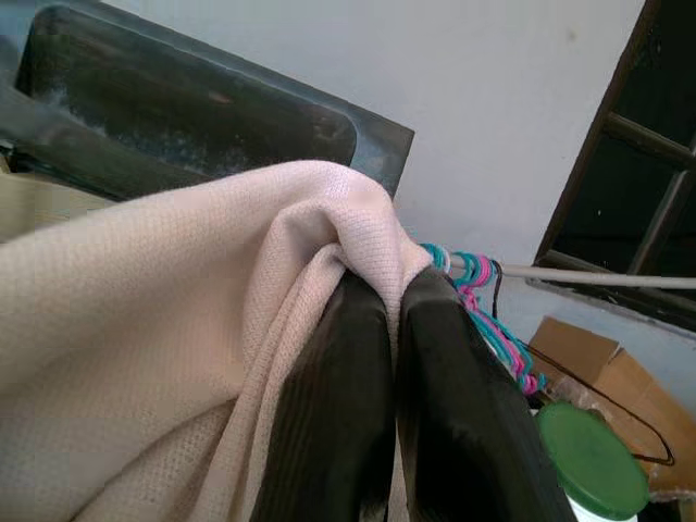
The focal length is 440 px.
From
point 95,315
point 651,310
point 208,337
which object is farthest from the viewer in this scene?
point 651,310

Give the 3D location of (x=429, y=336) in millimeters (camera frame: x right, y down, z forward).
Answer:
(12, 12, 66)

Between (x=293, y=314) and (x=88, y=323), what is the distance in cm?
3.1

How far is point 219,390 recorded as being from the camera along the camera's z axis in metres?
0.080

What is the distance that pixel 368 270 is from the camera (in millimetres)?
78

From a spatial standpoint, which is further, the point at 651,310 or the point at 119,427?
the point at 651,310

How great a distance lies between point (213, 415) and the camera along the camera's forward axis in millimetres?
79

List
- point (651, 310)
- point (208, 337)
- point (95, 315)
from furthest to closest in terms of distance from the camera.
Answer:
1. point (651, 310)
2. point (208, 337)
3. point (95, 315)

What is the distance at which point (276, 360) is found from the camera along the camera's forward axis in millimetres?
75

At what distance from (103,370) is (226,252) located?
1.10 inches

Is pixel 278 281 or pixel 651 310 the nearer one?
pixel 278 281

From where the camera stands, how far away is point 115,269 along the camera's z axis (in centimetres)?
6.2

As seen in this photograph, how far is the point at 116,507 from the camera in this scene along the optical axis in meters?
0.070

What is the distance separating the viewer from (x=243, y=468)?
70mm

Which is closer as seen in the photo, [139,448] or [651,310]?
[139,448]

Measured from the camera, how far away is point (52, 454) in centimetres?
6.7

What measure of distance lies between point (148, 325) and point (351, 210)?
4.0cm

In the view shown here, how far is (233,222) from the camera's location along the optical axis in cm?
8.3

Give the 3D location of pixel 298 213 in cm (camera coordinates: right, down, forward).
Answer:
(-0.9, -0.8, 8.4)

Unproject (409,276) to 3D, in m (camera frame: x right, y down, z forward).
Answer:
(0.011, 0.004, 0.081)

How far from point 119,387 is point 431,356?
0.165ft

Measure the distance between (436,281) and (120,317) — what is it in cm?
5.2
